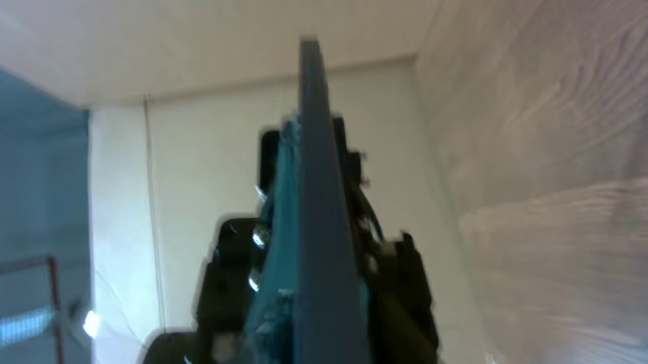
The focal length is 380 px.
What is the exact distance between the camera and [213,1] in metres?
0.565

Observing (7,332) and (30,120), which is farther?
(30,120)

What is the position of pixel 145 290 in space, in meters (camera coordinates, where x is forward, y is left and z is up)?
(0.889, 0.403, -0.245)

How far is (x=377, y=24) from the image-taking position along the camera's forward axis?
27.75 inches

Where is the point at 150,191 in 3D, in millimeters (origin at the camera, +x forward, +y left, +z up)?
(923, 410, -22)

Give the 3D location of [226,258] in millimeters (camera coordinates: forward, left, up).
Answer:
(179, 44, -35)

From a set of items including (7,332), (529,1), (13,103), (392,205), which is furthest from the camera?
(13,103)

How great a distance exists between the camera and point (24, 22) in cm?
55.4

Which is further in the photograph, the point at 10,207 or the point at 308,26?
the point at 10,207

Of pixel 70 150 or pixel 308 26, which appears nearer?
pixel 308 26

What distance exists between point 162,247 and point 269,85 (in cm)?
45.7

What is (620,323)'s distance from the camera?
1.336ft

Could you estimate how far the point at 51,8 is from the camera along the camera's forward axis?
53.1cm

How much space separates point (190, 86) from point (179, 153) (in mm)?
168

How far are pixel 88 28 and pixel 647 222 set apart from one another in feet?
2.476

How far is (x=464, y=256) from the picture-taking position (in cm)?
85.5

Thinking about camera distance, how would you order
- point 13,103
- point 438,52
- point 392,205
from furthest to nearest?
point 13,103
point 392,205
point 438,52

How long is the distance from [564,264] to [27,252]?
331.9cm

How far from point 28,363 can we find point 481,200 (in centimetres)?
316.3

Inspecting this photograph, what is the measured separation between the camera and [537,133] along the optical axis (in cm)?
47.9

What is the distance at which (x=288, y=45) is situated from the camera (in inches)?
29.10

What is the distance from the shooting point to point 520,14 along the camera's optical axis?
0.458 metres

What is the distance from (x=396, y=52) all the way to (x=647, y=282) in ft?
2.104
